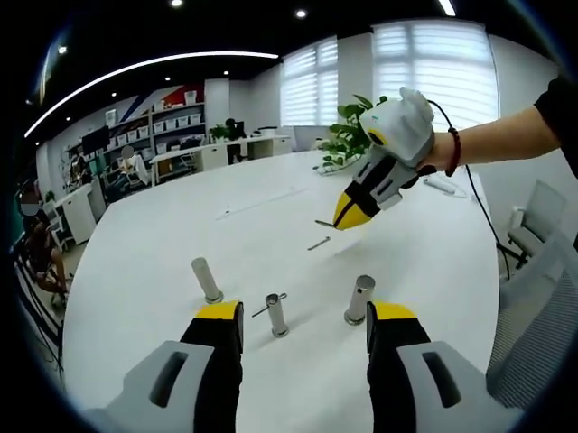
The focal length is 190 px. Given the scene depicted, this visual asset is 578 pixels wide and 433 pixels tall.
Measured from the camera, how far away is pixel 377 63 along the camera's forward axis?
1890 millimetres

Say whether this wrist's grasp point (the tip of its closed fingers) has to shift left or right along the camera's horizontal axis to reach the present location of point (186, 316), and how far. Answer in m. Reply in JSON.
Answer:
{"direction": "left", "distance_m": 0.152}

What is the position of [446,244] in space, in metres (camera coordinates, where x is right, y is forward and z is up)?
(0.306, 0.314, -0.052)

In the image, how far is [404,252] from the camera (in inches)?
12.10

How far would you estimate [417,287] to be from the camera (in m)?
0.232

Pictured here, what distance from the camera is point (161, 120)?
3.355 metres

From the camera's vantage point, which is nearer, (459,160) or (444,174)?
(459,160)

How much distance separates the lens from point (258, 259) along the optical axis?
0.995ft

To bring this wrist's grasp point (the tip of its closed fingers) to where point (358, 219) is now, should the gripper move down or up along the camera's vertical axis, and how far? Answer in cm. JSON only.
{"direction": "up", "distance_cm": 5.9}

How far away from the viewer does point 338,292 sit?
0.239 metres

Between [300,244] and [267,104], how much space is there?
16.838ft

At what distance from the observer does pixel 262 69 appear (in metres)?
4.061

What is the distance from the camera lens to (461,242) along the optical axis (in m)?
0.317

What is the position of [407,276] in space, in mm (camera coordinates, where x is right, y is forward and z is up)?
(166, 255, -87)

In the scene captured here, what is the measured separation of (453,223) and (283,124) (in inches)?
175.55

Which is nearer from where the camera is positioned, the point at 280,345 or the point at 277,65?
the point at 280,345

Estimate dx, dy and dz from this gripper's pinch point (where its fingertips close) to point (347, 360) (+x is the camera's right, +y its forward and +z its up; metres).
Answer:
(0.044, 0.038, -0.085)

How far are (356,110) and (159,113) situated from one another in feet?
16.463

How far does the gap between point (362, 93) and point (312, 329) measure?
3036 mm

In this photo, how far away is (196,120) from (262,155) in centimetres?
249.1

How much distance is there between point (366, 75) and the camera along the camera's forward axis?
210.6 cm

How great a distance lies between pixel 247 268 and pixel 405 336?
10.06 inches

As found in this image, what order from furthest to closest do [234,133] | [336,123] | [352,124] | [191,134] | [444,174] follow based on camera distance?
[191,134] → [234,133] → [336,123] → [444,174] → [352,124]

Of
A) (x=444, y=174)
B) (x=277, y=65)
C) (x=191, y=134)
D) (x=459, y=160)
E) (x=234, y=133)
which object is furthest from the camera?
(x=191, y=134)

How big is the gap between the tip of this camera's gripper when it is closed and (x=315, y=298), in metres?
0.126

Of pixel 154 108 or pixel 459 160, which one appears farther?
pixel 154 108

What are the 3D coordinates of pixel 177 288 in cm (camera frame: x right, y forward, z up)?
(-18.6, 23.3, -10.3)
